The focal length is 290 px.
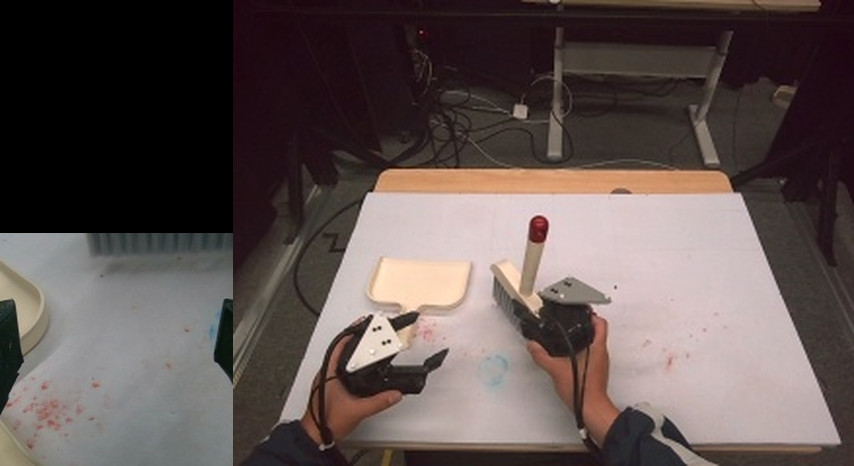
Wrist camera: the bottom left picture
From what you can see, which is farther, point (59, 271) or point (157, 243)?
point (59, 271)

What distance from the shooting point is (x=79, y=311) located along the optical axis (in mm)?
214

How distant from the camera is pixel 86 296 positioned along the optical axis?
0.729ft

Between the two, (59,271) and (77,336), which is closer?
(77,336)

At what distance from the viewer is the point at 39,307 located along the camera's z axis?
0.696ft

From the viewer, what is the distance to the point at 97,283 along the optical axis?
0.229 m

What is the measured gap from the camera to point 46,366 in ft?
0.626

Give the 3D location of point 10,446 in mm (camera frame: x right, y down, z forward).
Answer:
(-60, 54, 162)

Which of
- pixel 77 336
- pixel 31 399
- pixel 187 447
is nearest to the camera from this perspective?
pixel 187 447

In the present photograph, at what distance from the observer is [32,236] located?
27.9cm

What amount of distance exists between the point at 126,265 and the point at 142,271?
15mm

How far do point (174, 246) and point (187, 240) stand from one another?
1.1 cm

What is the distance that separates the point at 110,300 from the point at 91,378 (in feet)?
0.215

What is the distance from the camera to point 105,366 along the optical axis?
0.185 meters

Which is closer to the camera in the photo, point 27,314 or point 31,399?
point 31,399

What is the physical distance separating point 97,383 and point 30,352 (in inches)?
2.15

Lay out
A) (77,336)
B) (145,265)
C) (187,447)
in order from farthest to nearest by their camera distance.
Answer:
(145,265)
(77,336)
(187,447)

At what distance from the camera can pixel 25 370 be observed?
191 mm

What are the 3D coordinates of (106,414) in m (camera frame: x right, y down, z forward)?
(-0.006, 0.037, 0.167)

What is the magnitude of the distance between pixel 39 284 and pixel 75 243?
0.058 m

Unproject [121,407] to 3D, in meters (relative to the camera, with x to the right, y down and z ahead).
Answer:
(0.002, 0.033, 0.168)

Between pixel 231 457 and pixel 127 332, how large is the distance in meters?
0.095

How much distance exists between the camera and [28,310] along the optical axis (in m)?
0.219
